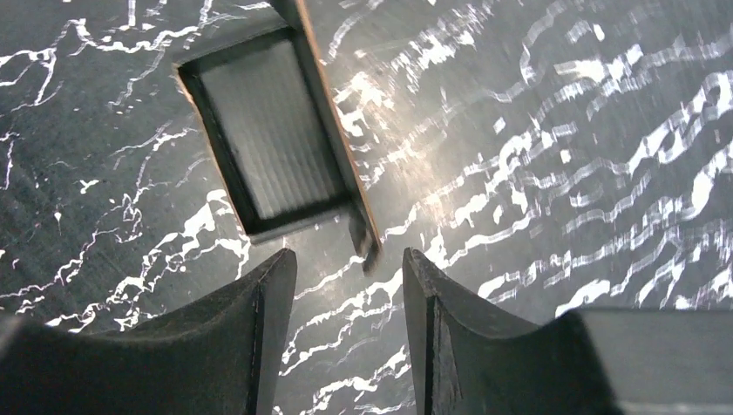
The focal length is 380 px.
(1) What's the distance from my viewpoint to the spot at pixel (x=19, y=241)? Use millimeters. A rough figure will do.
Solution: 286 mm
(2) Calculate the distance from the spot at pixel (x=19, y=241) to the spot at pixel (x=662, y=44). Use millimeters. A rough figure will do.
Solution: 506 mm
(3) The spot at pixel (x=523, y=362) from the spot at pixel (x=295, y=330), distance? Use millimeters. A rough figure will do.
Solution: 294 mm
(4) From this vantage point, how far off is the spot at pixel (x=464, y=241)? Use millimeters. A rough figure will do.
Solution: 305 mm
